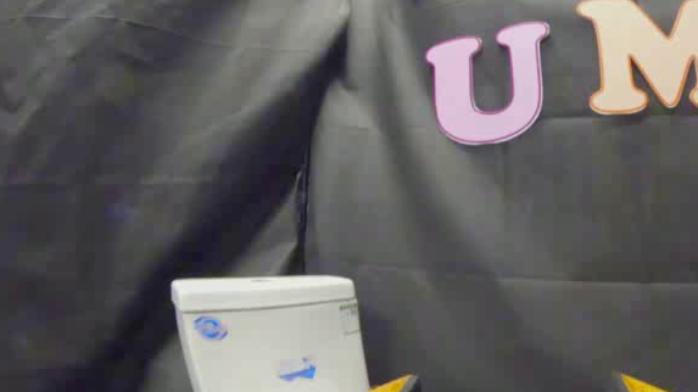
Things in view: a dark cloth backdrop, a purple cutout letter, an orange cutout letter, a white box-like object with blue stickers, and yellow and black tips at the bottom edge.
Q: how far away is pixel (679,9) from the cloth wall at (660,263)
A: Close to 24.5 in.
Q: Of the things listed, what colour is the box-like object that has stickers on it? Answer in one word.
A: White
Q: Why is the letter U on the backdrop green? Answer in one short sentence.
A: The letter U is not green; it is pinkish purple.
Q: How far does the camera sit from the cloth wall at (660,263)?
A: Roughly 21.2 in from the viewpoint.
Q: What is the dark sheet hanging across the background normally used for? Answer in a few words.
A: Covering a wall as a backdrop
